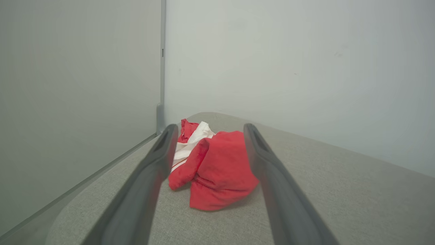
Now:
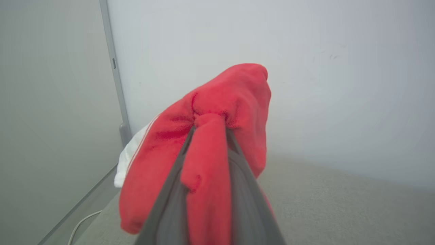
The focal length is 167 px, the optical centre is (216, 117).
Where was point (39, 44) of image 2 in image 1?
[118, 28]
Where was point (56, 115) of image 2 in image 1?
[119, 82]
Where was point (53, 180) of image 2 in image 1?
[106, 133]
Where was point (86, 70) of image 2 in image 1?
[143, 53]
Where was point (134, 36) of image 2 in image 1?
[180, 32]
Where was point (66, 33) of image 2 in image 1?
[135, 23]
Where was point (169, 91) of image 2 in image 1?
[202, 77]
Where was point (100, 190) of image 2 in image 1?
[135, 153]
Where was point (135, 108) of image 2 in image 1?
[171, 92]
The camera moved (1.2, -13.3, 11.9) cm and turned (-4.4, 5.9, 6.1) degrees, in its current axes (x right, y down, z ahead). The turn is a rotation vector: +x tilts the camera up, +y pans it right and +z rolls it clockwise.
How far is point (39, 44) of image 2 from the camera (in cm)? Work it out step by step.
Same point in image 1: (118, 28)
Lens distortion: too large to triangulate
Depth ~ 39.7 cm
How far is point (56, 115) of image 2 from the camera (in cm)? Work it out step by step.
Same point in image 1: (119, 82)
Lens distortion: too large to triangulate
Depth ~ 47.2 cm
